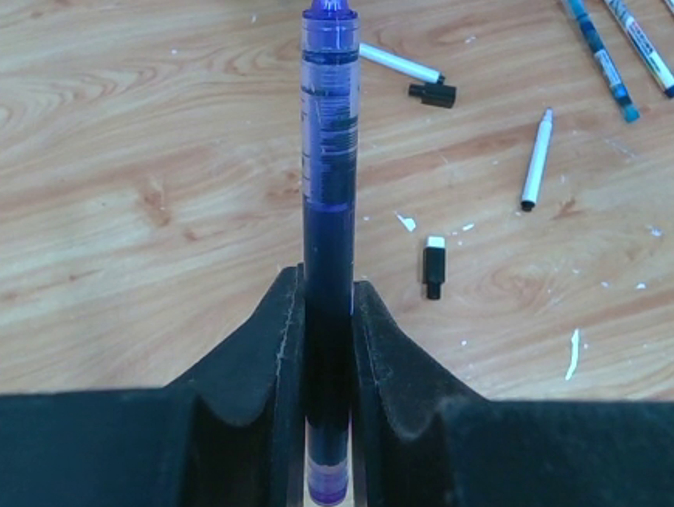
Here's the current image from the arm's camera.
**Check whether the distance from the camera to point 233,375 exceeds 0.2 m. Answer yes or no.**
no

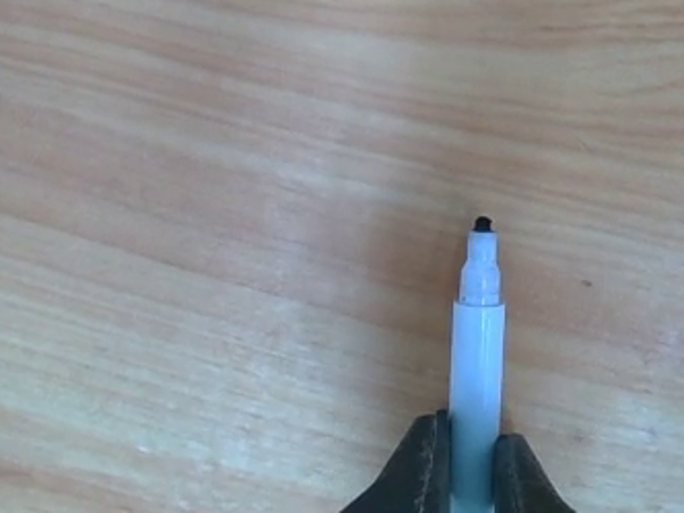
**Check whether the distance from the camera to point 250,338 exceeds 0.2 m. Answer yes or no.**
no

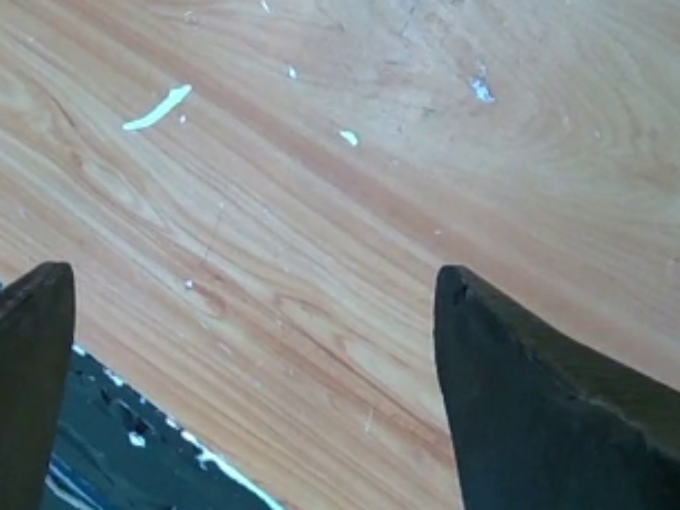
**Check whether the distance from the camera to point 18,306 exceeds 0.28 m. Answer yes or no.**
no

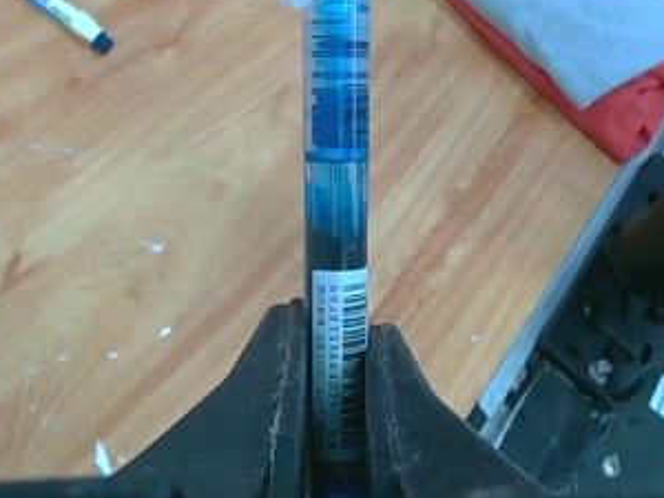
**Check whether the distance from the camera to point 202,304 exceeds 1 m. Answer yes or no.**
no

